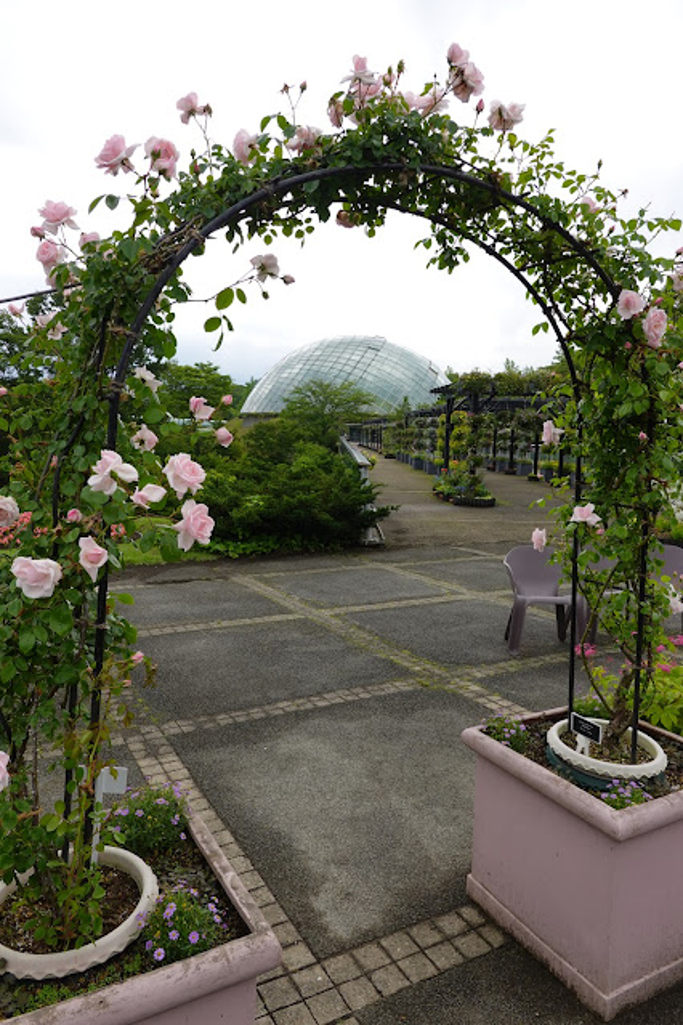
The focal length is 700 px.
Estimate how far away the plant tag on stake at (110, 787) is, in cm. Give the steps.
Edge pixels: (102, 768), (96, 860)
Real size ≈ 27.8 cm
Size in pixels = √((102 − 96)² + (860 − 768)²) = 92 px
Depth = focal length × real size ÷ size in pixels = 700 × 27.8 ÷ 92 = 211.5 cm
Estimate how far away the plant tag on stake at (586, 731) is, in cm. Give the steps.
Edge pixels: (589, 717), (579, 752)
Real size ≈ 14.6 cm
Size in pixels = √((589 − 579)² + (752 − 717)²) = 36 px
Depth = focal length × real size ÷ size in pixels = 700 × 14.6 ÷ 36 = 283.9 cm
